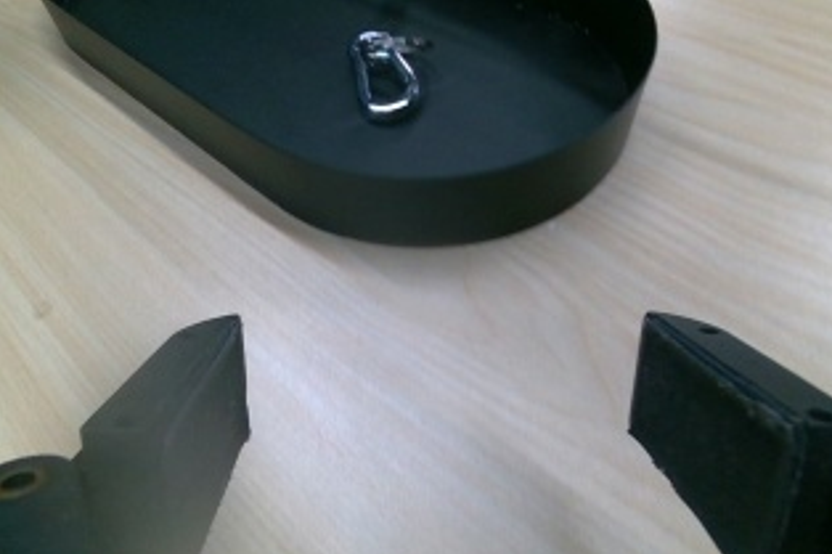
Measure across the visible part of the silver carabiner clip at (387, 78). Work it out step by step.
Real size ~ 2.6 cm
Edges: (357, 74), (420, 83)
Apparent size = sqrt((420 - 357)**2 + (83 - 74)**2) = 64 px
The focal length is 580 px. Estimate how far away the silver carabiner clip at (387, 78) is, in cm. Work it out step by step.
Distance = focal length * real size / apparent size = 580 * 2.6 / 64 = 23.6 cm
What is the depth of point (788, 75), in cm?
21.7
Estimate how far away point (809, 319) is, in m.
0.156
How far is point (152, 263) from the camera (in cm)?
18.6
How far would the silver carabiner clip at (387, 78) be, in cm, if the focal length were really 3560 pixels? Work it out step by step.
Distance = focal length * real size / apparent size = 3560 * 2.6 / 64 = 144.6 cm
